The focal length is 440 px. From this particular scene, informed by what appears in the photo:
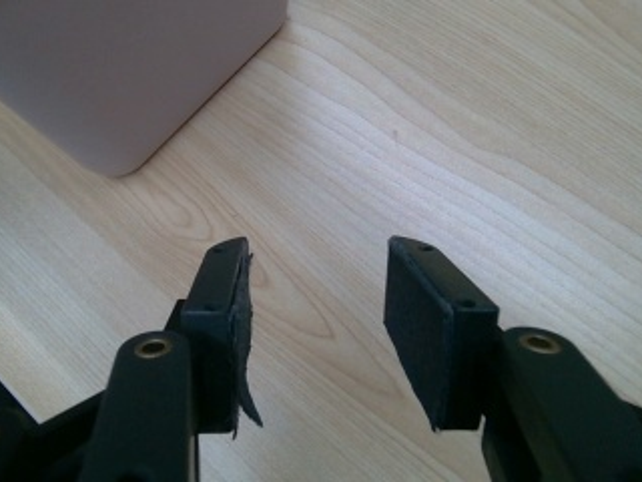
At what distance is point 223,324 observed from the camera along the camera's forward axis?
0.072 meters

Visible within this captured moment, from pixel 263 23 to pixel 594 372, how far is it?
0.220 m

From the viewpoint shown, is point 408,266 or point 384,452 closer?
point 408,266

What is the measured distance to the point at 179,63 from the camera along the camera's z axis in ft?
0.632

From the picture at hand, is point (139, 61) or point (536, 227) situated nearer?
point (139, 61)

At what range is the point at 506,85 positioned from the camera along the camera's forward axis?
0.241 m

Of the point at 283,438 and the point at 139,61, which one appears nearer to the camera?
the point at 139,61

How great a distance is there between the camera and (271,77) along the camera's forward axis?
0.240 meters

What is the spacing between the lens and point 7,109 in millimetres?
234

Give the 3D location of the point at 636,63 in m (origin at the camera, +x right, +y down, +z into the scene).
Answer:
(0.165, -0.094, 0.244)

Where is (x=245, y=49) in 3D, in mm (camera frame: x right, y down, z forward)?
(-40, -102, 229)

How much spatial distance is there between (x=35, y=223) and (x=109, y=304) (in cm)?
6.2

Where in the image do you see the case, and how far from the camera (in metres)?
(109, 71), 0.163 metres

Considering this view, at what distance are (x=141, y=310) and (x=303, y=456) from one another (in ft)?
0.336

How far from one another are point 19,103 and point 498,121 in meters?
0.220

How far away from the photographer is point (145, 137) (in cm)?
20.8

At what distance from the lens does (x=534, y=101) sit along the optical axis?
0.238 m

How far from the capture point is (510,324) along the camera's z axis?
8.23 inches
